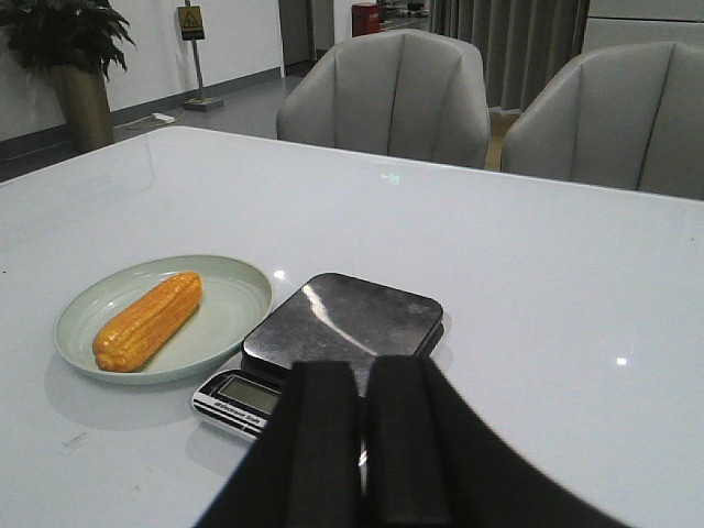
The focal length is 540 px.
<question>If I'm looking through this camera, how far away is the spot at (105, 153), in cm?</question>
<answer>Around 103.1cm.</answer>
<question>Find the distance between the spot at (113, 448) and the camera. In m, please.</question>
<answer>Around 0.403m.</answer>
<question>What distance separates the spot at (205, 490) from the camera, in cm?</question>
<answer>Around 36.9cm.</answer>
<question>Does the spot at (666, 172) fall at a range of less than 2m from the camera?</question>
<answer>Yes.</answer>
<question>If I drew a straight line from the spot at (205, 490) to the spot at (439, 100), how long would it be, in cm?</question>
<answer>Around 97.5cm.</answer>
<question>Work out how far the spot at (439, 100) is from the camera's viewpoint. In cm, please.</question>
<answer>Around 116.4cm.</answer>
